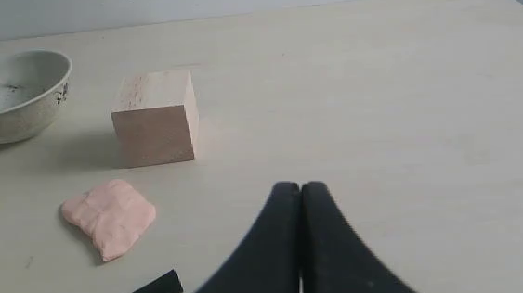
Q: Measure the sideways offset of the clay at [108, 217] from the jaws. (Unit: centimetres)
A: left 14.1cm
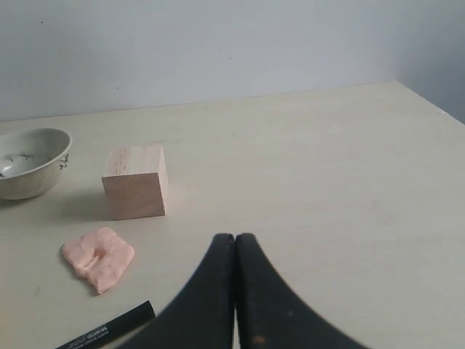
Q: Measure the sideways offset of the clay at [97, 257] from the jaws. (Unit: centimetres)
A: left 13.1cm
